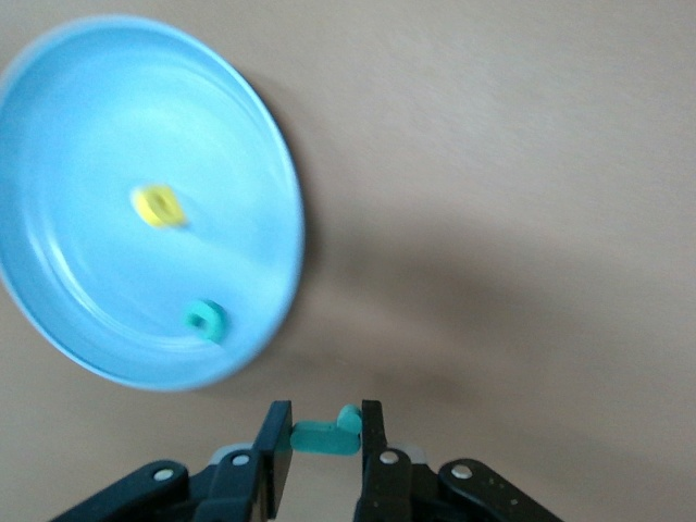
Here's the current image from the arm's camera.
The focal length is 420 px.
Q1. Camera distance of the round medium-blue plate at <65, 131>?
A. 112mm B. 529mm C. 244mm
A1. C

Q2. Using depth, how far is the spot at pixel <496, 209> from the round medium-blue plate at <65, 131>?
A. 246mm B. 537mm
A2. A

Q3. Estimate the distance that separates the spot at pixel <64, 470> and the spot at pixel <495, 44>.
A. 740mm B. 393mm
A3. B

